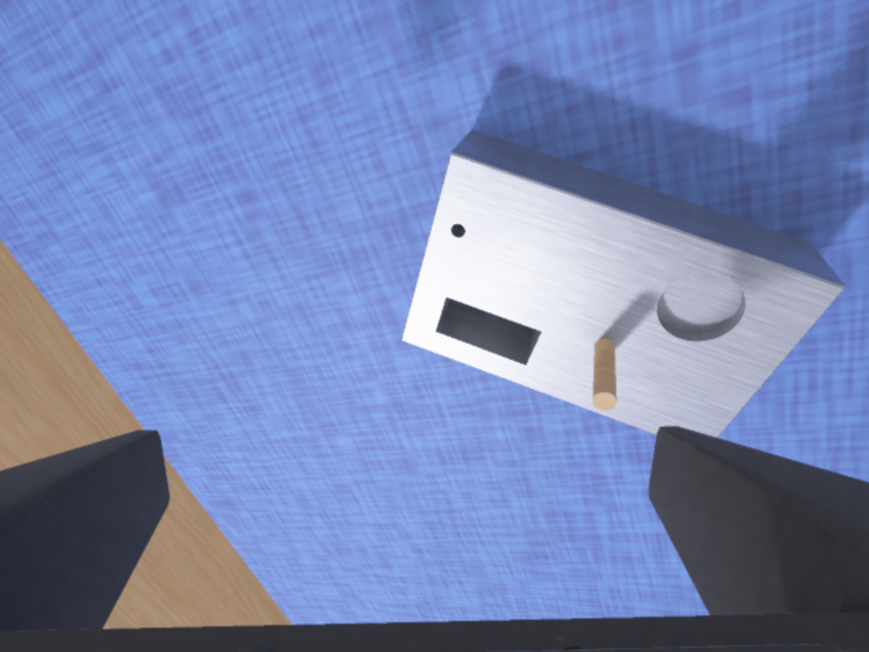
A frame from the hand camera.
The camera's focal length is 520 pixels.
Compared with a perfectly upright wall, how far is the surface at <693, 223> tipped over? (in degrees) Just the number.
0
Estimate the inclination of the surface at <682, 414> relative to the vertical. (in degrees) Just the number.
90
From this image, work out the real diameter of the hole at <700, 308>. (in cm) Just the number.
2
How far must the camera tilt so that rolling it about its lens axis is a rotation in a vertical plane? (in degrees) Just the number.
54
